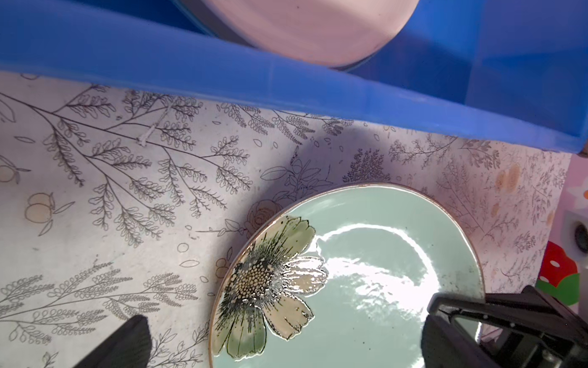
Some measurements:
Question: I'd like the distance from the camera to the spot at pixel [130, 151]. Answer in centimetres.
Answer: The depth is 14.3 cm.

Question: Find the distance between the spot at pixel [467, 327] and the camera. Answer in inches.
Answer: Roughly 8.7 in from the viewpoint.

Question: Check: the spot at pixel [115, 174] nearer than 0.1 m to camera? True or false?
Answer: false

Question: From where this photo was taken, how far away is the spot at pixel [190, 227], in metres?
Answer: Looks like 0.169 m.

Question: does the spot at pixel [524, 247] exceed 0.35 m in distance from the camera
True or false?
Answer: true

